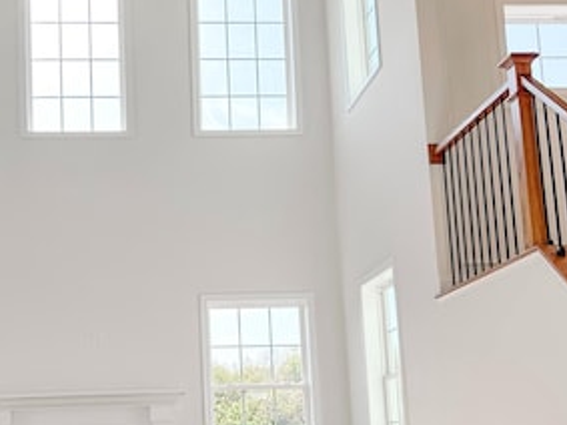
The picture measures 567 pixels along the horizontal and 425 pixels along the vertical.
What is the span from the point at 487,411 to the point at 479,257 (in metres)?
1.00

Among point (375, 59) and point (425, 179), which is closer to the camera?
point (425, 179)

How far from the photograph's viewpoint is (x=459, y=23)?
7011 mm

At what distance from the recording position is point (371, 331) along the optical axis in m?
7.95

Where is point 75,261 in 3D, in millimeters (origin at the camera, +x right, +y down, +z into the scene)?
(-1781, 418, 8212)

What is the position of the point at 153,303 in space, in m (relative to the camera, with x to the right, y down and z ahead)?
(-1.11, 0.78, 8.24)

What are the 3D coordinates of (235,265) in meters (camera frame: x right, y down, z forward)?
(-0.42, 0.46, 8.48)

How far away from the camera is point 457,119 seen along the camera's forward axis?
22.2 feet

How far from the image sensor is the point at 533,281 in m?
5.05

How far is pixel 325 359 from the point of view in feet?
27.7

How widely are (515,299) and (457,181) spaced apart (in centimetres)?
129

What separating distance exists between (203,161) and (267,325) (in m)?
1.55

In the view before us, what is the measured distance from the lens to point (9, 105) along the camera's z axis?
8461 millimetres

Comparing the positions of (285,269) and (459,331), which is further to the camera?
(285,269)

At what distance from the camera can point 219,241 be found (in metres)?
8.51

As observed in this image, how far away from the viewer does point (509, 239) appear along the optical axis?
6.35 metres

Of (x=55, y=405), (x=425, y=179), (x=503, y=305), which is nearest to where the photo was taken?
(x=503, y=305)

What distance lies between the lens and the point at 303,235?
8.66 metres

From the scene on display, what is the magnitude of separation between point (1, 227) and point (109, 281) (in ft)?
3.43

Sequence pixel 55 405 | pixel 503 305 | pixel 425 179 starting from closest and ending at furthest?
pixel 503 305, pixel 425 179, pixel 55 405

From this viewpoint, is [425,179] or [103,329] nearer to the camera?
[425,179]

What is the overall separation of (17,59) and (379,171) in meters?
3.42

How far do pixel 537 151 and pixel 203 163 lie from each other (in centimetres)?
390
